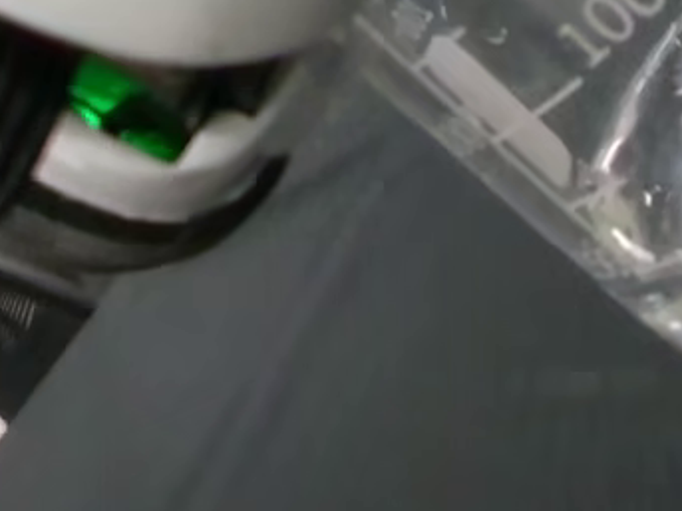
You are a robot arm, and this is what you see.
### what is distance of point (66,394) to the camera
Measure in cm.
Somewhere near 59.7 cm.

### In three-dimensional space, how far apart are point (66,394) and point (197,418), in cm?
approx 17.0 cm

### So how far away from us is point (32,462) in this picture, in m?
Estimated at 0.549 m.

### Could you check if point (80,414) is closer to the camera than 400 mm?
no

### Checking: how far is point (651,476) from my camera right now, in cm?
Depth: 24.2 cm.

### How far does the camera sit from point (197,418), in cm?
I'd say 44.8 cm.

